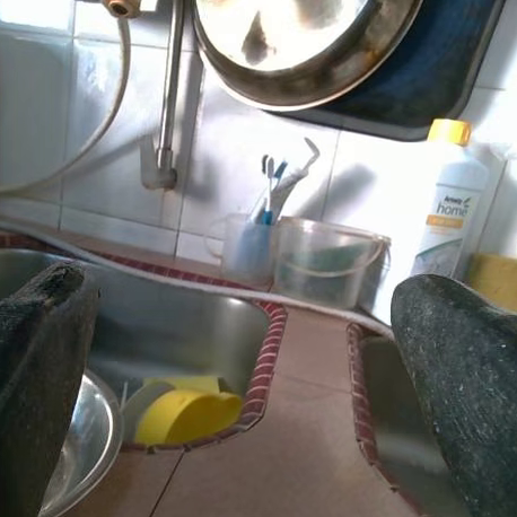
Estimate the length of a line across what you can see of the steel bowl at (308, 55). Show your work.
Physical size ≈ 22.3 cm
Edges: (201, 55), (388, 55)
Size in the image = 388 − 201 = 187 px
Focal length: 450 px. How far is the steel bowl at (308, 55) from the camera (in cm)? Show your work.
Distance = focal length × physical size / size in the image = 450 × 22.3 / 187 = 53.7 cm
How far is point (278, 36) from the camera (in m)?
0.498
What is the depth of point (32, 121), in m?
0.678
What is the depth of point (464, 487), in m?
0.074
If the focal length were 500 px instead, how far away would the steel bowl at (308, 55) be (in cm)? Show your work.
Distance = focal length × physical size / size in the image = 500 × 22.3 / 187 = 59.6 cm
